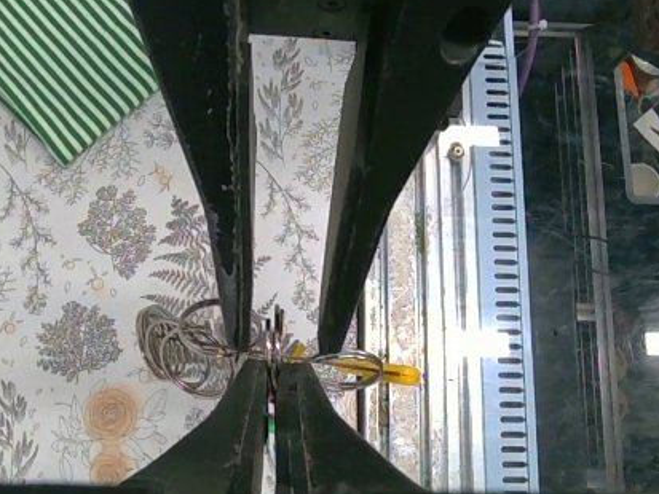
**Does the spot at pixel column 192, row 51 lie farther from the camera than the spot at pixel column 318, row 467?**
yes

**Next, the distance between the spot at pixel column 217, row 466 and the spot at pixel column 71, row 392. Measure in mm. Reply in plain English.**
Taking depth into account, the spot at pixel column 217, row 466 and the spot at pixel column 71, row 392 are 404 millimeters apart.

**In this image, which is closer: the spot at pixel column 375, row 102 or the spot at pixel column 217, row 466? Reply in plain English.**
Looking at the spot at pixel column 375, row 102 and the spot at pixel column 217, row 466, what sits nearer the lens is the spot at pixel column 217, row 466.

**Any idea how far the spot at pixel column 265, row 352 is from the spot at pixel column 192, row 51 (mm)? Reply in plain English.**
The 3D distance between the spot at pixel column 265, row 352 and the spot at pixel column 192, row 51 comes to 71 millimeters.

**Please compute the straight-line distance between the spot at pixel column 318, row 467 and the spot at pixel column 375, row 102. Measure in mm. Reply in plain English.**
The real-world distance between the spot at pixel column 318, row 467 and the spot at pixel column 375, row 102 is approximately 61 millimeters.

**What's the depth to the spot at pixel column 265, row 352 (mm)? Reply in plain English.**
The camera is separated from the spot at pixel column 265, row 352 by 144 millimeters.

